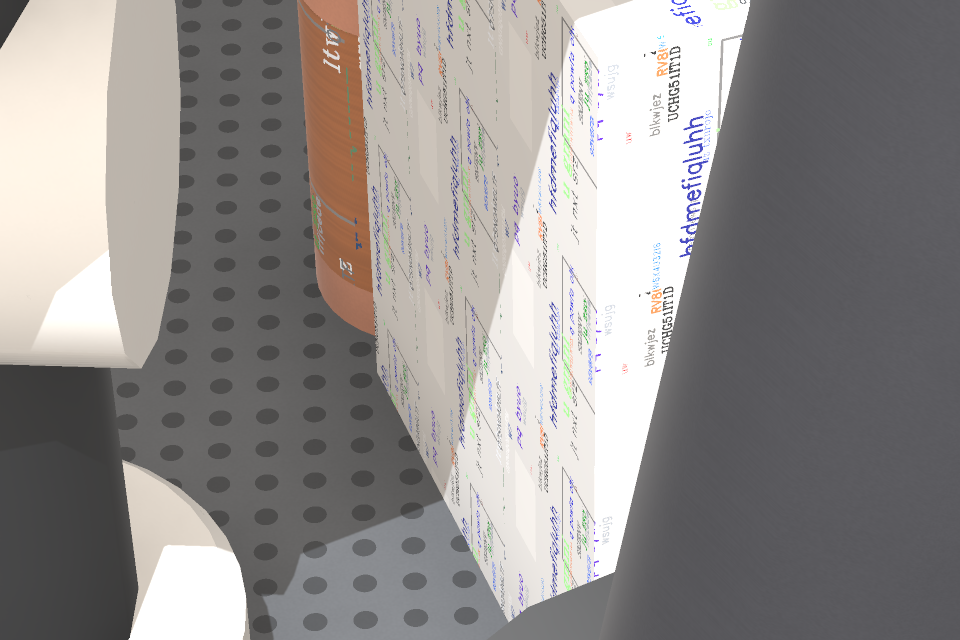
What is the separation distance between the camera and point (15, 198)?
59.0 cm

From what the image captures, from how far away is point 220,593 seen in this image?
72.8cm

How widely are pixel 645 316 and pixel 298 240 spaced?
0.25m

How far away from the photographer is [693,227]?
2.064ft

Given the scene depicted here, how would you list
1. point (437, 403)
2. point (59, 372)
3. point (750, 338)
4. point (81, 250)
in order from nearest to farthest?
point (750, 338) → point (81, 250) → point (59, 372) → point (437, 403)

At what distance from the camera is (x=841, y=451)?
15.67 inches

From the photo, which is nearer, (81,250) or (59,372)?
(81,250)

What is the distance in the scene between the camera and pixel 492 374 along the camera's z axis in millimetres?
722

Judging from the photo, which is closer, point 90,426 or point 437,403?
point 90,426

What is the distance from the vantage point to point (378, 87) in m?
0.76

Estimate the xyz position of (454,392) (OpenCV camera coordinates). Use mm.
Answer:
(-6, 17, 760)

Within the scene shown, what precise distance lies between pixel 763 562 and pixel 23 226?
222 mm

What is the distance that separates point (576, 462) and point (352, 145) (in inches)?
6.21

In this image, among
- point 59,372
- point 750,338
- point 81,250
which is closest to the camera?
point 750,338

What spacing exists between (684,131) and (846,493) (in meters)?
0.22

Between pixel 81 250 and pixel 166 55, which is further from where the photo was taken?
pixel 166 55

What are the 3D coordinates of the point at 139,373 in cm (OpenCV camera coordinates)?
(-8.9, 1.4, 83.5)

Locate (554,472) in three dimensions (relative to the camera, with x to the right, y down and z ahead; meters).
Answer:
(0.016, 0.033, 0.693)

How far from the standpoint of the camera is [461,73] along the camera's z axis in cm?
68.4

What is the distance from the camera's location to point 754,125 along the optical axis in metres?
0.40

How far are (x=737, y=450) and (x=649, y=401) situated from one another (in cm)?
24.4

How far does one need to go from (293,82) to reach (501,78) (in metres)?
0.28

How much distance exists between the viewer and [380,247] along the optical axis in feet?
2.61
